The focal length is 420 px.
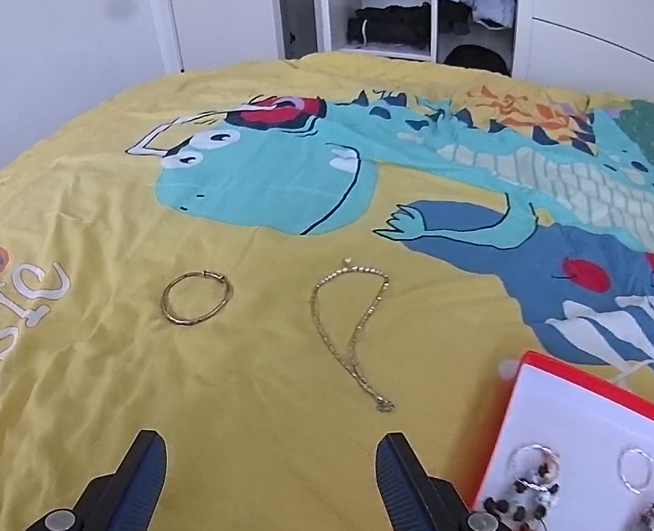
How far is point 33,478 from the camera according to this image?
9.31 inches

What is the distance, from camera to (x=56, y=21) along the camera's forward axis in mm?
1382

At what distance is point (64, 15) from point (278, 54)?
3.366ft

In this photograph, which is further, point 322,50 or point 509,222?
point 322,50

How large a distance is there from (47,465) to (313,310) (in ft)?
0.877

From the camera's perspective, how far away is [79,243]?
470 mm

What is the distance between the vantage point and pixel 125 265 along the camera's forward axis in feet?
1.437

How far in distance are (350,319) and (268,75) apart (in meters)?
0.851

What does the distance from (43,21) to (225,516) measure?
2030 mm

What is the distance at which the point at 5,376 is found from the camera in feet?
1.019

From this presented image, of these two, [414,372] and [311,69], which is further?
[311,69]

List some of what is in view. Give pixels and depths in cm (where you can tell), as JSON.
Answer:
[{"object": "gold chain necklace", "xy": [349, 361]}, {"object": "gold bangle", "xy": [187, 322]}, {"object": "red-rimmed white box", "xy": [616, 395], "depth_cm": 26.5}]

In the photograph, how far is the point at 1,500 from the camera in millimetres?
215

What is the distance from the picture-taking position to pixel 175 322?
1.232 feet

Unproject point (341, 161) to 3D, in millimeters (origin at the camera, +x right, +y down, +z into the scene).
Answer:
(24, -152, 599)

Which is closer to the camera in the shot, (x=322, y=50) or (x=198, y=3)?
(x=322, y=50)

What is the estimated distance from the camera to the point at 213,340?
1.168ft

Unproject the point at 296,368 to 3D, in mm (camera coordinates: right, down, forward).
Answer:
(-24, 83, 332)
